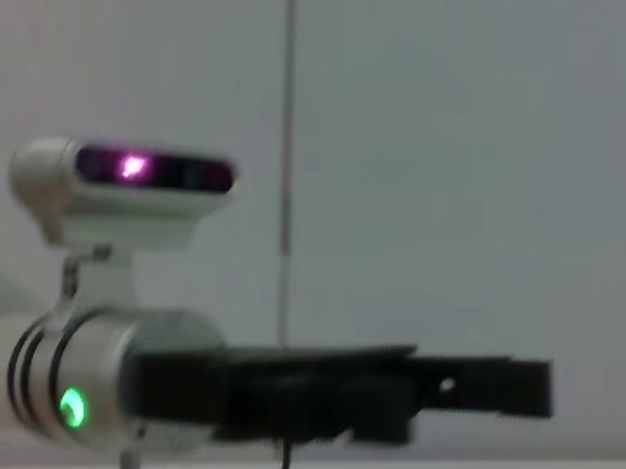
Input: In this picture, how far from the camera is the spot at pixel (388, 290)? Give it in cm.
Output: 81.2 centimetres
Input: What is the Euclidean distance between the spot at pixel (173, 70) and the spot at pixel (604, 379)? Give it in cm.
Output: 41.6 centimetres
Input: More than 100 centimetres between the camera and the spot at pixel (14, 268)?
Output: No
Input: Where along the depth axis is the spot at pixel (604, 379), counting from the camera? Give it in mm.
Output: 840 millimetres
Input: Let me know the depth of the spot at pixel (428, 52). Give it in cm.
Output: 78.8 centimetres
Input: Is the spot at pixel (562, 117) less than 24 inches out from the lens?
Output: No
